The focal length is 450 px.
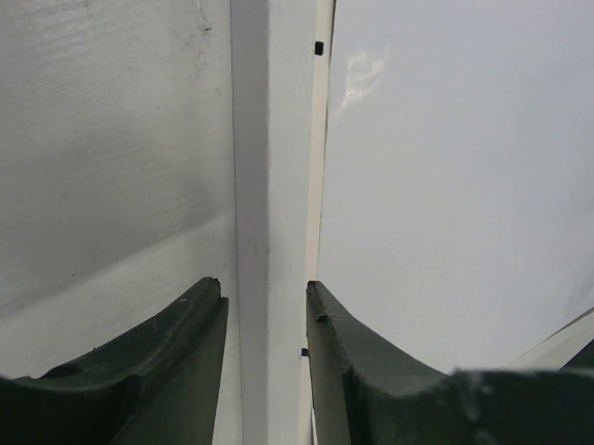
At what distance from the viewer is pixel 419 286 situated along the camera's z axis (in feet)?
0.868

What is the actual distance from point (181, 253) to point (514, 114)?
203 millimetres

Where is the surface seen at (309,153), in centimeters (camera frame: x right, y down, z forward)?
(0.5, -2.7, 17.5)

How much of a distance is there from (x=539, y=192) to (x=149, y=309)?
0.264 m

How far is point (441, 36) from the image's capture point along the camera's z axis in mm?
206

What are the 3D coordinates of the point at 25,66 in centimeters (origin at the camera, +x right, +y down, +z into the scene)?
(-7.7, -4.4, 12.5)

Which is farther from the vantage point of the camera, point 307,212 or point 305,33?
point 307,212

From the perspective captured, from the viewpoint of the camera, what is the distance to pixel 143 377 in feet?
0.222

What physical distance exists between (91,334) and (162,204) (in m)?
0.056

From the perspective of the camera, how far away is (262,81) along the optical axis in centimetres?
15.5

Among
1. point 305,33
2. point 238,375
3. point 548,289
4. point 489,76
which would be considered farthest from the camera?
point 548,289

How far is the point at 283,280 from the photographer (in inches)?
7.44

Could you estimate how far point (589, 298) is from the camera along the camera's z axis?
437 millimetres

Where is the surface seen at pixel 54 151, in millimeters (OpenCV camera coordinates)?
(-76, -22, 136)

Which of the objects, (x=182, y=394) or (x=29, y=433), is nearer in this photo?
(x=29, y=433)

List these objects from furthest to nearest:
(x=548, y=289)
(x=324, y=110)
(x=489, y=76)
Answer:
(x=548, y=289), (x=489, y=76), (x=324, y=110)

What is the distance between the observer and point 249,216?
0.584 ft

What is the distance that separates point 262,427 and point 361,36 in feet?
0.604

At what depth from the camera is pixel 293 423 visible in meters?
0.224

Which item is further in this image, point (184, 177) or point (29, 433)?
point (184, 177)

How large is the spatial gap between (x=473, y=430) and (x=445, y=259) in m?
0.251

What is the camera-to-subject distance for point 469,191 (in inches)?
10.22

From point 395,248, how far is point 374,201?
1.37 inches
